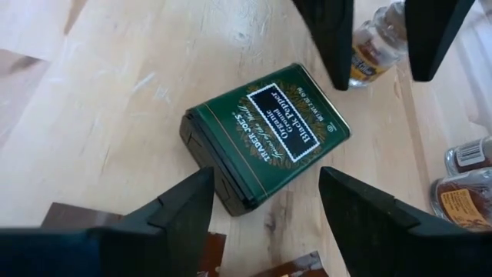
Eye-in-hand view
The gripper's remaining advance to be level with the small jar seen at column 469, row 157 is 9 cm.
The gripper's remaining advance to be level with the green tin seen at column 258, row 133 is 2 cm.
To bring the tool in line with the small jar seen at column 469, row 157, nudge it right.
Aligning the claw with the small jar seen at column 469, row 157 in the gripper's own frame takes 17 cm to the right and 3 cm down.
